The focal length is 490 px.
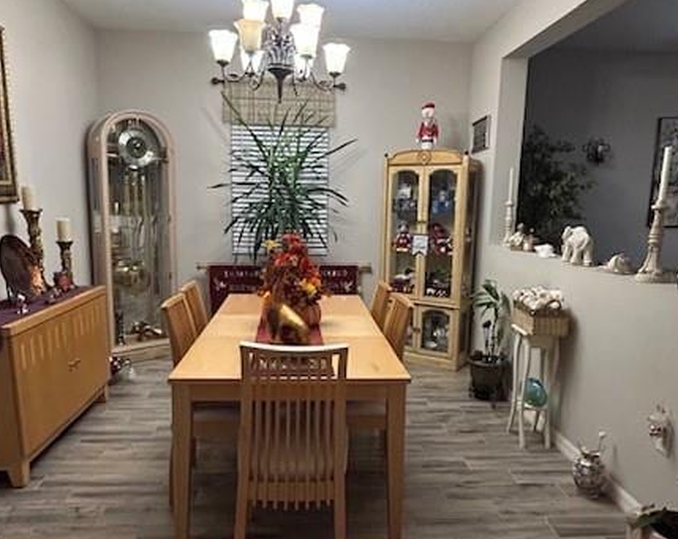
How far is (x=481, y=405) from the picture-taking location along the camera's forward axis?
130 inches

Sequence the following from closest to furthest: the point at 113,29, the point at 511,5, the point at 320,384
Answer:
the point at 320,384, the point at 511,5, the point at 113,29

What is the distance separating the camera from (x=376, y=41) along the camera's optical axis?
13.2 feet

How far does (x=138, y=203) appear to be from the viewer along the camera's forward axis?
388 centimetres

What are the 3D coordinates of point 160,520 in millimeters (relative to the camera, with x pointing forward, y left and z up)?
(2089, 744, -1041)

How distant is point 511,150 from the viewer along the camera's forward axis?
3.58 metres

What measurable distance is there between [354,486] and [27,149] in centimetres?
269

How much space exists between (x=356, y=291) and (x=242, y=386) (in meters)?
2.63

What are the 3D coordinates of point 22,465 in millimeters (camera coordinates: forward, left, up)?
(2268, 1442, -889)

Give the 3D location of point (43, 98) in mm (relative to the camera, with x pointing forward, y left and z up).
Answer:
(3088, 1912, 1107)

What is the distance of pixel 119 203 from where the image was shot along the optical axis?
12.4 feet

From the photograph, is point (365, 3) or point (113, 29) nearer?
point (365, 3)

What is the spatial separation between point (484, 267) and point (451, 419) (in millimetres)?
1276

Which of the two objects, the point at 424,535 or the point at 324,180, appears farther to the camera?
the point at 324,180

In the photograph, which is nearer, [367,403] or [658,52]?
[367,403]

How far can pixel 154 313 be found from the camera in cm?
413

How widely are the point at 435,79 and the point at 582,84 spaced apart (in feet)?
4.10

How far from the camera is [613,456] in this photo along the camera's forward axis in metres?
2.31

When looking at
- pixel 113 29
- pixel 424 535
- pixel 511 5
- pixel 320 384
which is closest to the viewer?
pixel 320 384

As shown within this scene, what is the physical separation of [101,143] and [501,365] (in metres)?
3.25

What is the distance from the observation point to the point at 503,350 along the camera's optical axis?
11.3 feet

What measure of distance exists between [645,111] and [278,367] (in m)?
4.17

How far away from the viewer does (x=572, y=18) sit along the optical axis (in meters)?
2.65
